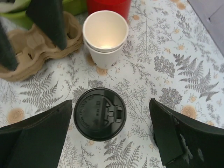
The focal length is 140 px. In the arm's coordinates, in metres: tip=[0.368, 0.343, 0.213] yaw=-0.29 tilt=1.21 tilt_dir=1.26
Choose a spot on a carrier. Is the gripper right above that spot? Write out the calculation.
Carrier: at (35, 49)
Spot straight below the gripper: (109, 113)
Error right in the image ≈ -0.166 m
Error up in the image ≈ 0.148 m
Image right, in the arm's axes = (cos(yaw), sin(yaw)) = (cos(-0.29), sin(-0.29)) = (0.958, -0.286)
Image up, in the arm's axes = (-sin(yaw), cos(yaw)) = (0.286, 0.958)
Move = error right × image right + error up × image up = -0.166 × (0.958, -0.286) + 0.148 × (0.286, 0.958) = (-0.117, 0.189) m
New position = tip + move = (0.368, 0.343) + (-0.117, 0.189) = (0.251, 0.532) m
Distance to move = √((-0.117)² + 0.189²) = 0.222 m
Lined up (within 0.02 m)? 0.222 ≥ 0.02, so no
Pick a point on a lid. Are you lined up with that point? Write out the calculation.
Lid: at (100, 113)
Spot straight below the gripper: (109, 113)
Error right in the image ≈ -0.016 m
Error up in the image ≈ 0.000 m
Image right, in the arm's axes = (cos(yaw), sin(yaw)) = (cos(-0.29), sin(-0.29)) = (0.958, -0.286)
Image up, in the arm's axes = (-sin(yaw), cos(yaw)) = (0.286, 0.958)
Move = error right × image right + error up × image up = -0.016 × (0.958, -0.286) + 0.000 × (0.286, 0.958) = (-0.015, 0.005) m
New position = tip + move = (0.368, 0.343) + (-0.015, 0.005) = (0.353, 0.348) m
Distance to move = √((-0.015)² + 0.005²) = 0.016 m
Lined up (within 0.02 m)? 0.016 < 0.02, so yes
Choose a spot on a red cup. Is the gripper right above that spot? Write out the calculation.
Red cup: at (109, 5)
Spot straight below the gripper: (109, 113)
Error right in the image ≈ -0.002 m
Error up in the image ≈ 0.207 m
Image right, in the arm's axes = (cos(yaw), sin(yaw)) = (cos(-0.29), sin(-0.29)) = (0.958, -0.286)
Image up, in the arm's axes = (-sin(yaw), cos(yaw)) = (0.286, 0.958)
Move = error right × image right + error up × image up = -0.002 × (0.958, -0.286) + 0.207 × (0.286, 0.958) = (0.057, 0.199) m
New position = tip + move = (0.368, 0.343) + (0.057, 0.199) = (0.425, 0.542) m
Distance to move = √(0.057² + 0.199²) = 0.207 m
Lined up (within 0.02 m)? 0.207 ≥ 0.02, so no
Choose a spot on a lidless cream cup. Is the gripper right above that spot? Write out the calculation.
Lidless cream cup: at (105, 38)
Spot straight below the gripper: (109, 113)
Error right in the image ≈ -0.009 m
Error up in the image ≈ 0.145 m
Image right, in the arm's axes = (cos(yaw), sin(yaw)) = (cos(-0.29), sin(-0.29)) = (0.958, -0.286)
Image up, in the arm's axes = (-sin(yaw), cos(yaw)) = (0.286, 0.958)
Move = error right × image right + error up × image up = -0.009 × (0.958, -0.286) + 0.145 × (0.286, 0.958) = (0.033, 0.141) m
New position = tip + move = (0.368, 0.343) + (0.033, 0.141) = (0.401, 0.484) m
Distance to move = √(0.033² + 0.141²) = 0.145 m
Lined up (within 0.02 m)? 0.145 ≥ 0.02, so no
